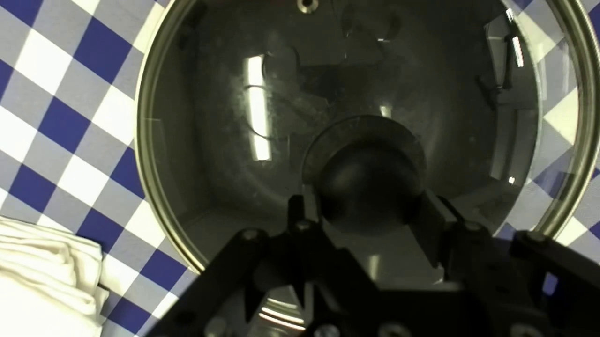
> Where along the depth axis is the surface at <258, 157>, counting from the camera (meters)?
0.318 meters.
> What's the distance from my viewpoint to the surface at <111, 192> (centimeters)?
35.6 centimeters.
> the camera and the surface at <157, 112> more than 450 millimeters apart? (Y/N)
N.
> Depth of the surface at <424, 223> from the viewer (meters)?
0.150 meters.
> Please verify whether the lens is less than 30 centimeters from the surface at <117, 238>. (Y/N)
N.
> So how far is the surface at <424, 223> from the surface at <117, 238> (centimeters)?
34.4 centimeters.
